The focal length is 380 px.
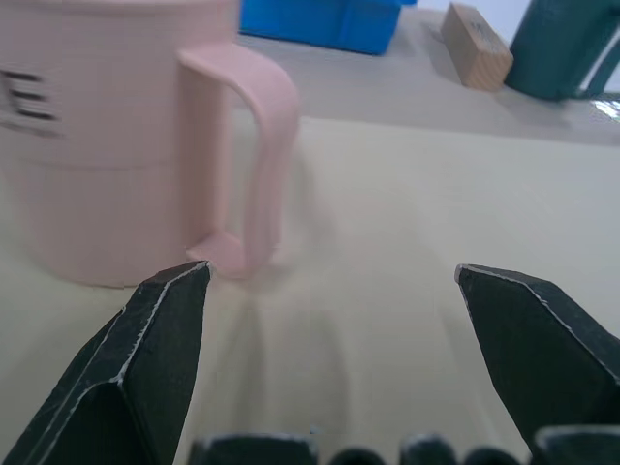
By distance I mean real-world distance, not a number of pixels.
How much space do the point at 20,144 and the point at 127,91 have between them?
34 mm

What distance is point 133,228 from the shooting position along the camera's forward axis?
0.123 m

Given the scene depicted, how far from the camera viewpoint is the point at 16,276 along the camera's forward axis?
0.452 ft

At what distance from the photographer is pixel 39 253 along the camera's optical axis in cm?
13.2

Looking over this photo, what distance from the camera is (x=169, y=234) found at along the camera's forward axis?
0.429 feet

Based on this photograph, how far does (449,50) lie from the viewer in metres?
0.427

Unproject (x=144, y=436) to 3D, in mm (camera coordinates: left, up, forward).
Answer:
(26, -33, 62)

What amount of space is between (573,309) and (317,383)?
8.1cm

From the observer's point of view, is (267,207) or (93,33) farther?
(267,207)

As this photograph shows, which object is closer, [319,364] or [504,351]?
[504,351]

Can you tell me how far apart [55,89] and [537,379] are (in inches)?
4.78

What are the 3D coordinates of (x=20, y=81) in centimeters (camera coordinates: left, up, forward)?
(6.7, 3.6, 8.9)

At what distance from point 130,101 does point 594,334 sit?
4.36 inches

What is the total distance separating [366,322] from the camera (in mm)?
146

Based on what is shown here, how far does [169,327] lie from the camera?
7.1 centimetres

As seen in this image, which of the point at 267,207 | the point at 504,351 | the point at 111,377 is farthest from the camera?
the point at 267,207

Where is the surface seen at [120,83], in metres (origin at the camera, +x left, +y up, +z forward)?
(0.045, 0.037, 0.093)

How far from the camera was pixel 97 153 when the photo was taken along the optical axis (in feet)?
0.338

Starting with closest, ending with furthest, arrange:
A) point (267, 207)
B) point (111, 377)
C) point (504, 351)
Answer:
1. point (111, 377)
2. point (504, 351)
3. point (267, 207)

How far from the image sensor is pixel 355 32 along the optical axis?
36.8 cm

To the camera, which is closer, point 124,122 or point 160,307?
point 160,307

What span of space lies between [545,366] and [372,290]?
0.300 ft

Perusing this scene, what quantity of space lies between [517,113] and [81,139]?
0.366 meters
